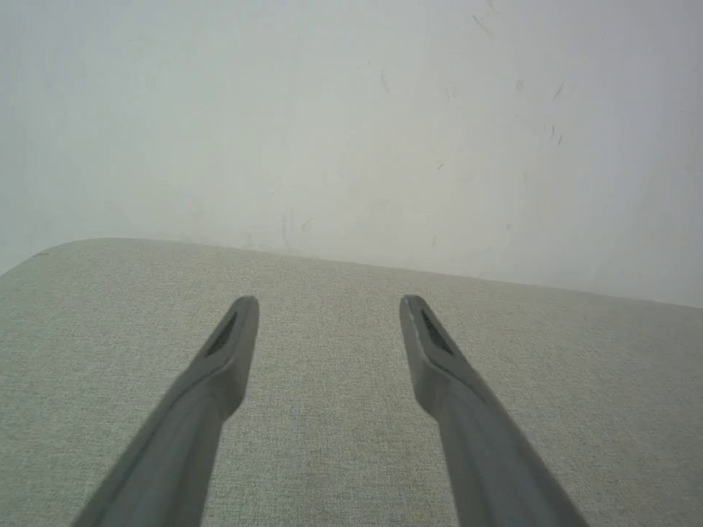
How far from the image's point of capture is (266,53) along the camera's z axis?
477mm

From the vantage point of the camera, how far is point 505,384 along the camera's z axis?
0.966 feet

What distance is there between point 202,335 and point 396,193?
0.397 m

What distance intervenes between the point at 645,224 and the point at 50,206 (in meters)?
1.022

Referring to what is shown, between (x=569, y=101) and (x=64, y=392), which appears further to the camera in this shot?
(x=569, y=101)

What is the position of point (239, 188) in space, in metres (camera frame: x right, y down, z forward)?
(-0.179, -0.118, 0.566)

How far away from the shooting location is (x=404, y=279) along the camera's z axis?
45.2cm

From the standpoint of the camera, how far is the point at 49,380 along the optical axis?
0.235m

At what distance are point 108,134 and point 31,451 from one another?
0.466 meters

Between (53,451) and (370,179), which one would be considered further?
(370,179)

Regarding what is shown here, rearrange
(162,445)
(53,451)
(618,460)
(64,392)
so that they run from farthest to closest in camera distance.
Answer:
1. (618,460)
2. (64,392)
3. (53,451)
4. (162,445)

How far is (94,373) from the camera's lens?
0.245 meters

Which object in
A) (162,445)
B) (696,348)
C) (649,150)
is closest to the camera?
(162,445)

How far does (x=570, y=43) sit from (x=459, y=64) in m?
0.160

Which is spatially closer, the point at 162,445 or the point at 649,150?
the point at 162,445

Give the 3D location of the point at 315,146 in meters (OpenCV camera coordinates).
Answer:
(-0.055, -0.176, 0.544)

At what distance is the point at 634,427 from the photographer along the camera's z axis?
27.9cm

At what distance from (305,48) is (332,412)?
45.8cm

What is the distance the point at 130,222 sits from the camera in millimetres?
580

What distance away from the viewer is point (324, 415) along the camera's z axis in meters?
0.241

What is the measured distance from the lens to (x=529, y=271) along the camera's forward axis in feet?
2.264

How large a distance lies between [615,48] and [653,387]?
1.546 feet

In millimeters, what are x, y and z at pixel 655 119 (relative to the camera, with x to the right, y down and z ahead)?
(480, -228, 566)
